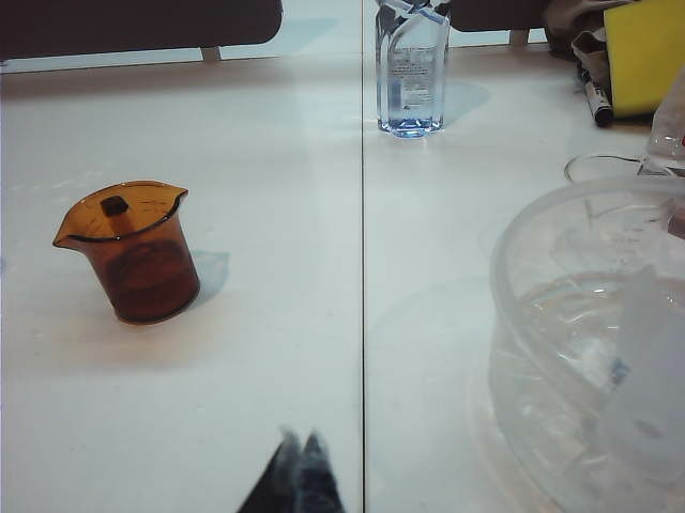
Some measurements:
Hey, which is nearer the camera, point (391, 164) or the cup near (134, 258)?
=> the cup near (134, 258)
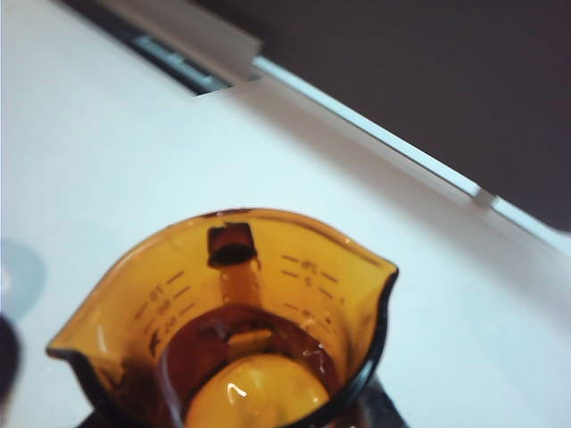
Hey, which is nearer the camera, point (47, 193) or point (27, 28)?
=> point (47, 193)
